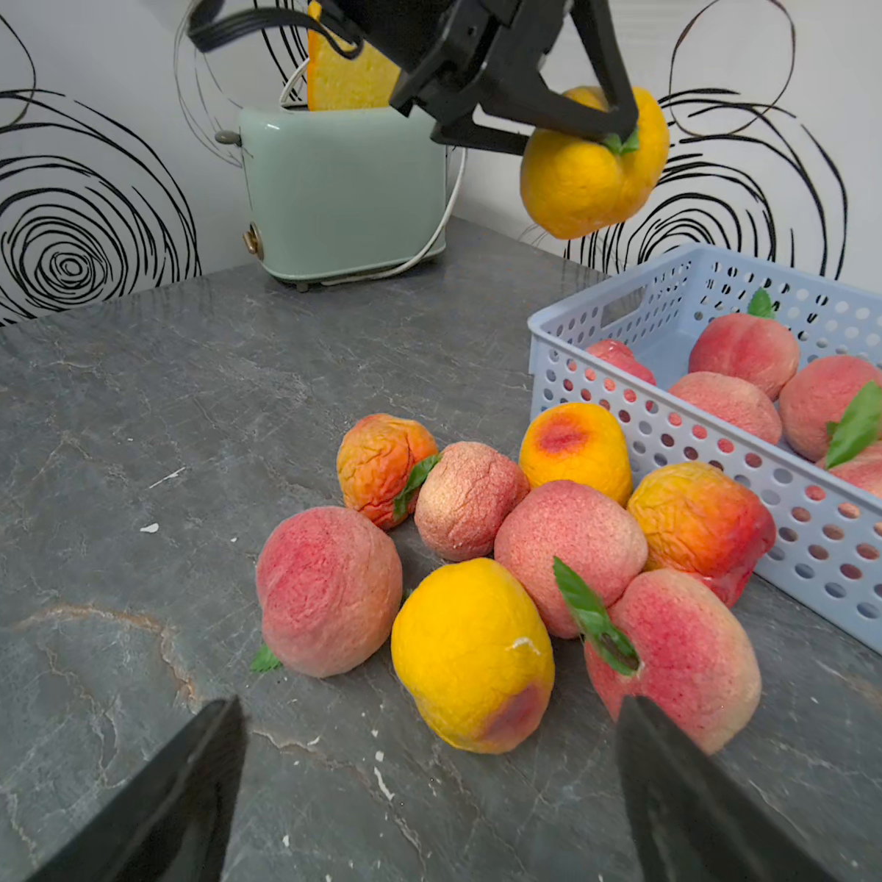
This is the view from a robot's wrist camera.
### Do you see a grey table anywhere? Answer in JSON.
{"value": true}

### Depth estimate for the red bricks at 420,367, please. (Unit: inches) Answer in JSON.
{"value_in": null}

